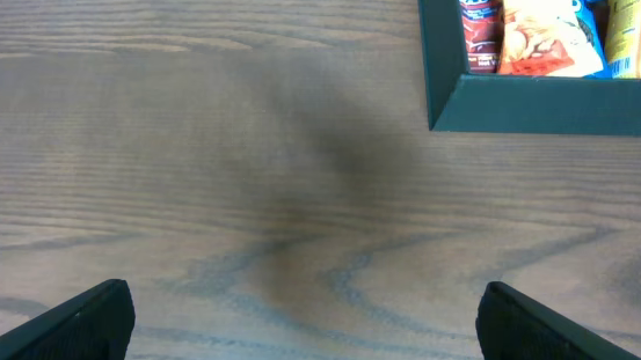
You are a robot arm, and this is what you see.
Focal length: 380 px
(1) Could you work out how far sideways the hand must move to line up with the blue Oreo pack located at (x=585, y=21)?
Solution: right by 8.1in
(2) For the hand to aim right at the blue Oreo pack located at (x=585, y=21), up or down according to its camera?
Solution: up
